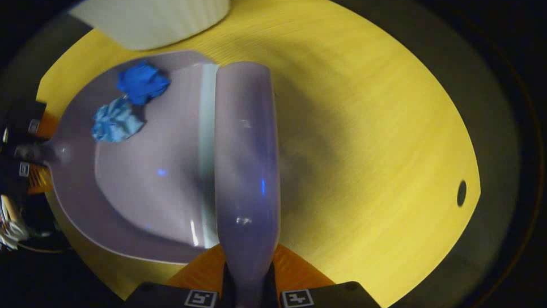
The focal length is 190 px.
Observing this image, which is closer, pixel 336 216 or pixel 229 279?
pixel 229 279

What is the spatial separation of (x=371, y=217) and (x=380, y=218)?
0.069ft

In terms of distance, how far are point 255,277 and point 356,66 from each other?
30.1cm

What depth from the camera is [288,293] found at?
0.058 meters

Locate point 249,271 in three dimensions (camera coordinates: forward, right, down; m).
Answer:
(0.077, -0.011, 0.071)

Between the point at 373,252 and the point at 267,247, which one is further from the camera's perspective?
the point at 373,252

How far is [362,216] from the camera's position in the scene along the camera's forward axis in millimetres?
207

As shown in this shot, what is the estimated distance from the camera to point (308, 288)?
66 millimetres

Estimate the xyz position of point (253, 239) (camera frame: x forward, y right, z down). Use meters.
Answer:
(0.081, -0.009, 0.048)

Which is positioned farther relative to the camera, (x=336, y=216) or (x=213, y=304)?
(x=336, y=216)

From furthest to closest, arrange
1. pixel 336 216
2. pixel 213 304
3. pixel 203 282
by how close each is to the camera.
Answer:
1. pixel 336 216
2. pixel 203 282
3. pixel 213 304

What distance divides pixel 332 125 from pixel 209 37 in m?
0.204

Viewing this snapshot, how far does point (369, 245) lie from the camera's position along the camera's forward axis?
20.9 cm

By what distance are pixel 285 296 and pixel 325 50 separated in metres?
0.293

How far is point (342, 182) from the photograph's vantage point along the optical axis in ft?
0.662

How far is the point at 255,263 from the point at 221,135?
0.262 ft

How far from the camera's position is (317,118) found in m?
0.201

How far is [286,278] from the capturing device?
7.5cm

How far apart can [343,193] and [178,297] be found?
0.654 feet

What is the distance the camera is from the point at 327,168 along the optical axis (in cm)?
19.9

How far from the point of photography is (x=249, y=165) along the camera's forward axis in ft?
0.287

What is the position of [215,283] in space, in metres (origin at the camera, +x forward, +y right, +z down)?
(0.065, -0.027, 0.074)

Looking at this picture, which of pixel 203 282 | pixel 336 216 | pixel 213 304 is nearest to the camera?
pixel 213 304
